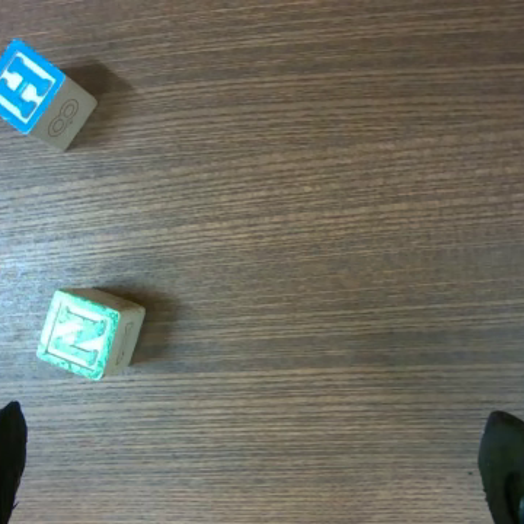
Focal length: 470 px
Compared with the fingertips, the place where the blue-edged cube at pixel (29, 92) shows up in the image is higher.
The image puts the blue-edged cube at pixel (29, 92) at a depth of 0.191 m.
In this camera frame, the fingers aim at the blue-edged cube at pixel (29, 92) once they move up.
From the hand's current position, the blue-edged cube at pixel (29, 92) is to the left.
